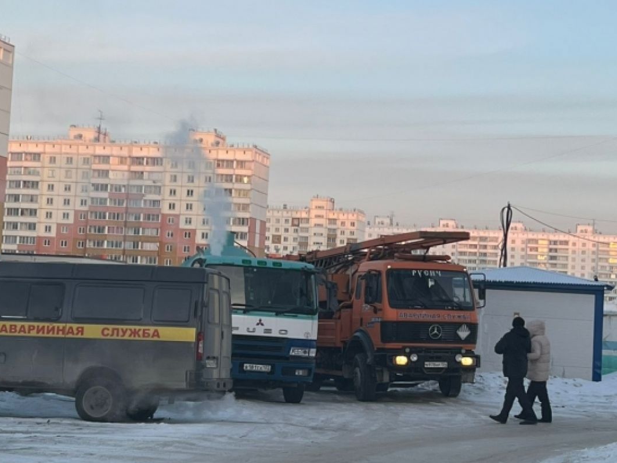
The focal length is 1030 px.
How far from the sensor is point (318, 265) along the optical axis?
997 inches

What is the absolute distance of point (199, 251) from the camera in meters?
21.9

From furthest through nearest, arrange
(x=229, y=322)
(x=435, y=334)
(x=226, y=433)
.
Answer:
(x=435, y=334)
(x=229, y=322)
(x=226, y=433)

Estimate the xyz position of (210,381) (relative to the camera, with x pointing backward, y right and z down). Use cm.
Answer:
(-1522, -144, 220)

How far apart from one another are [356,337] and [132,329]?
7471 millimetres

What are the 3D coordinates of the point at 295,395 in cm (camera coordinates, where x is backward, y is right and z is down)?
(-1963, -25, 312)

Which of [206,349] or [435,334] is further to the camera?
[435,334]

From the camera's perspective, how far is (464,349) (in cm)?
2088

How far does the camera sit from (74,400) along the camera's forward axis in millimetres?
18284

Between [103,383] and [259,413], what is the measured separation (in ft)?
10.4

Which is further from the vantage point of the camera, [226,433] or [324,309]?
[324,309]

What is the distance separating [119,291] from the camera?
1519 cm

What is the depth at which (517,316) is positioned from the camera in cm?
1766

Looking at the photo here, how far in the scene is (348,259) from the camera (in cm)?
2374

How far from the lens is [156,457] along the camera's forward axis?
1128 centimetres

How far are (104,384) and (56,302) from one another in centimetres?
144

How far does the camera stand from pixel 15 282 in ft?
50.3

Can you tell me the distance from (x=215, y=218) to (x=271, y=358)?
21.3 m

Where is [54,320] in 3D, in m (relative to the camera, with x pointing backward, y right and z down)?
(-15.11, -3.71, 1.31)

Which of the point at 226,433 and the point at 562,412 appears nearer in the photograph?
the point at 226,433

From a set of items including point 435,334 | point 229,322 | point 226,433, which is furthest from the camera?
point 435,334

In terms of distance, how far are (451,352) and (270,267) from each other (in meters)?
4.23

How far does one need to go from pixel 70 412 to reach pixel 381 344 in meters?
6.74
